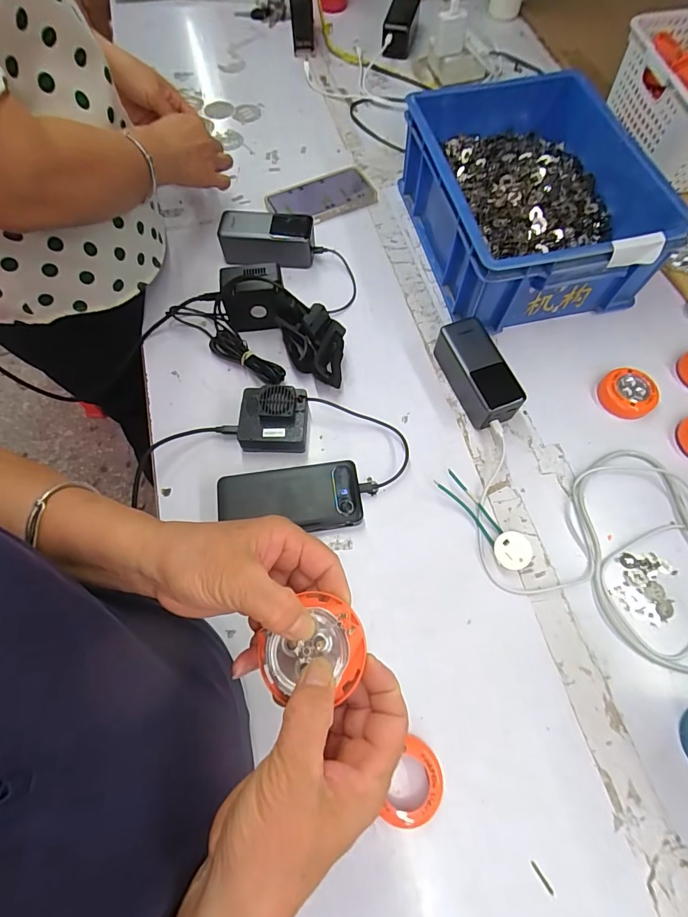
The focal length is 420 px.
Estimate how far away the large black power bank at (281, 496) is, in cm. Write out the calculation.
Edges: (217, 511), (360, 492)
True size ≈ 16.2 cm
Size in the image = √((360 - 217)² + (511 - 492)²) = 144 px
Depth = focal length · true size / size in the image = 420 · 16.2 / 144 = 47.2 cm
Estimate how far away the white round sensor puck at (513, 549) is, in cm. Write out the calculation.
Edges: (513, 531), (514, 571)
True size ≈ 4.4 cm
Size in the image = √((514 - 513)² + (571 - 531)²) = 40 px
Depth = focal length · true size / size in the image = 420 · 4.4 / 40 = 46.2 cm
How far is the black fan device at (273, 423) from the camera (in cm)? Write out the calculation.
Edges: (238, 419), (308, 419)
True size ≈ 8.2 cm
Size in the image = 308 - 238 = 70 px
Depth = focal length · true size / size in the image = 420 · 8.2 / 70 = 49.2 cm
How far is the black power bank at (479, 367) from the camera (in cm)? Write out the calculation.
Edges: (449, 323), (506, 421)
True size ≈ 14.1 cm
Size in the image = √((506 - 449)² + (421 - 323)²) = 113 px
Depth = focal length · true size / size in the image = 420 · 14.1 / 113 = 52.4 cm
